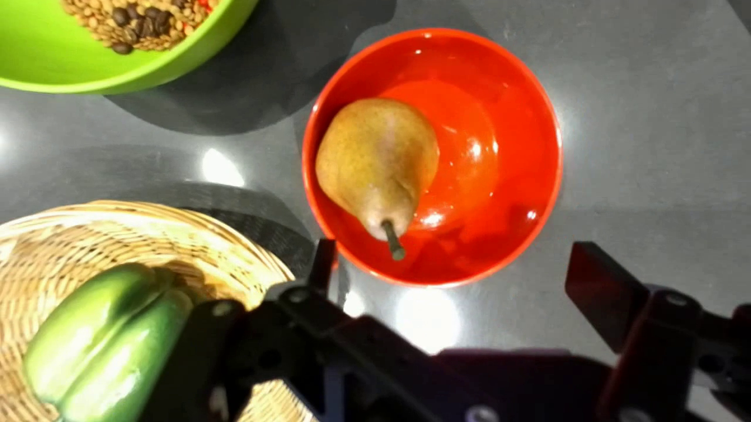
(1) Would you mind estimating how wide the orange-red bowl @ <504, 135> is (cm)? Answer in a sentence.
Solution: My estimate is 14 cm.
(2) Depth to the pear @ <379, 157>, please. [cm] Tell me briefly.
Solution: 19 cm.
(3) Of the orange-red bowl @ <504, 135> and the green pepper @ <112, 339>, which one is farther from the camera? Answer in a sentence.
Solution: The orange-red bowl is further.
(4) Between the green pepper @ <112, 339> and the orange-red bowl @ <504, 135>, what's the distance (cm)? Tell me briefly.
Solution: Roughly 25 cm in a straight line.
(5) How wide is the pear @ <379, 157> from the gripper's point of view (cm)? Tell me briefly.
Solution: Around 6 cm across.
